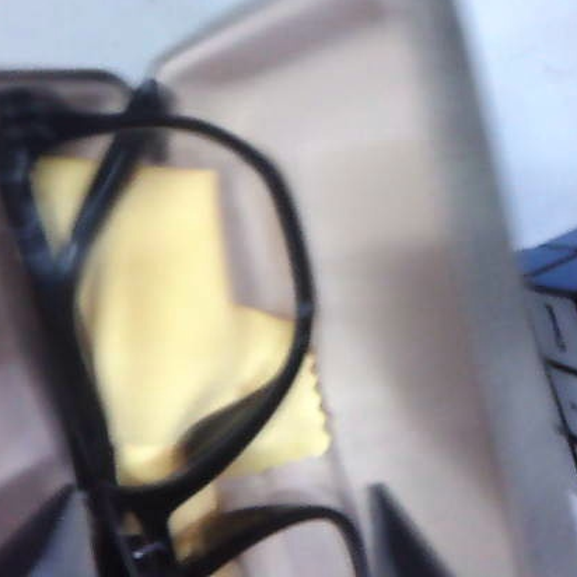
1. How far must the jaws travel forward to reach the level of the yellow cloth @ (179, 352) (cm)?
2.7
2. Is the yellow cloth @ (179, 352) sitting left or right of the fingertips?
left
